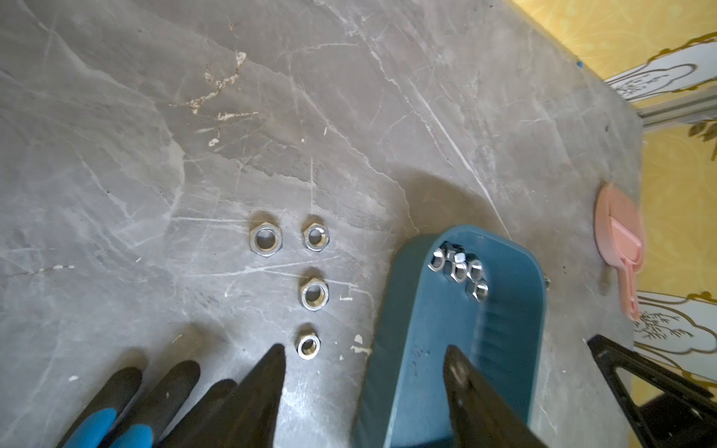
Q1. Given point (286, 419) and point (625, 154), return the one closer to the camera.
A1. Point (286, 419)

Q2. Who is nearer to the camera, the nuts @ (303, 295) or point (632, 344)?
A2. The nuts @ (303, 295)

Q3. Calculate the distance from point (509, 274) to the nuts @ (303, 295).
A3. Approximately 228 millimeters

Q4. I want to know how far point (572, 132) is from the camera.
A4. Approximately 410 millimeters

